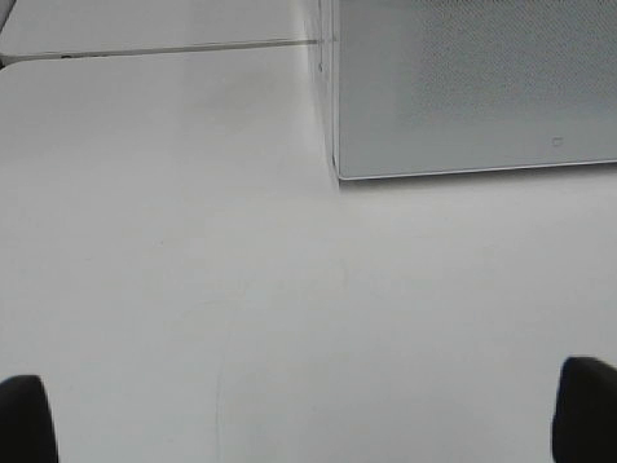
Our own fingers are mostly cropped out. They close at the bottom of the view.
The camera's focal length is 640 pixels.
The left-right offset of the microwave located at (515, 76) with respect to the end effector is 6 inches to the right.
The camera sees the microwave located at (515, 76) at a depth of 18 inches.
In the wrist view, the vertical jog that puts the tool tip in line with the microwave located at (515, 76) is 2 inches up.
